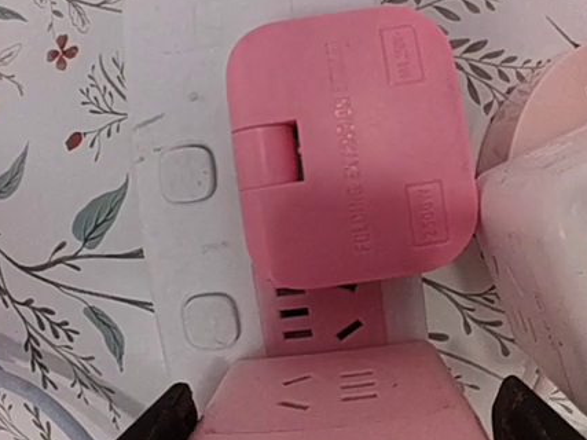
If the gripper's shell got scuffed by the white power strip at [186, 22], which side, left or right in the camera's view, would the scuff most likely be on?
left
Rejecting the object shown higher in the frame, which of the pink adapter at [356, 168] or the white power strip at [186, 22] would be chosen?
the pink adapter
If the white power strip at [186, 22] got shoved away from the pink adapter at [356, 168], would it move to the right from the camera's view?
no
